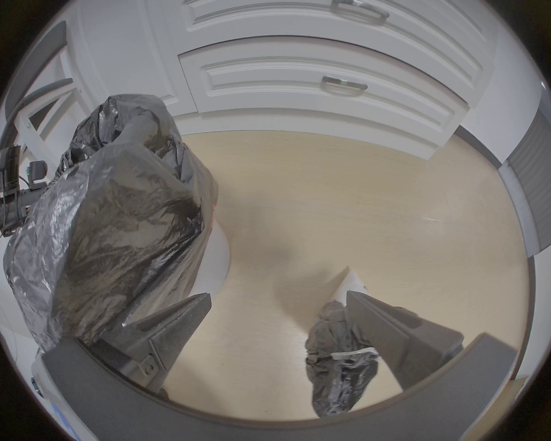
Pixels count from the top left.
the spot at pixel (345, 157) depth value (cm): 36
the spot at pixel (306, 257) camera depth (cm): 26
the spot at pixel (349, 121) observed depth (cm): 34
the spot at pixel (376, 186) → the spot at pixel (346, 238) length (cm): 17
distance camera to the spot at pixel (346, 238) (cm): 27
far object the spot at pixel (303, 319) vs the spot at pixel (376, 186): spot at pixel (376, 186)
the spot at pixel (248, 292) depth (cm): 24
estimated 3D distance, the spot at pixel (306, 257) to the spot at pixel (303, 319) (cm): 11
